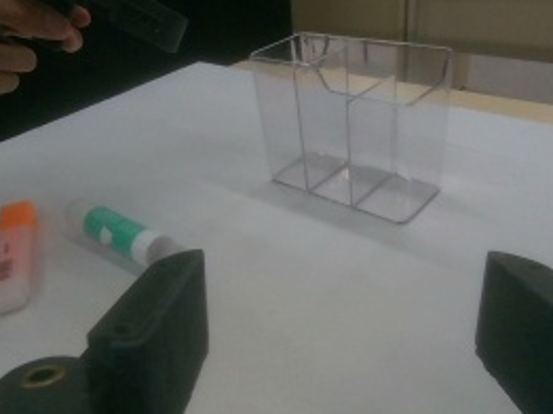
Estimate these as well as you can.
Prompt: Could you tell me whether the organiser would fit into a gap 7.2 cm wide? (yes/no)
Response: No

Prompt: Checking: how far is the orange-capped marker at (x=7, y=292) from the glue stick at (x=117, y=233)? Round it. Reply in plain English.
Response: Around 7 cm, point to point.

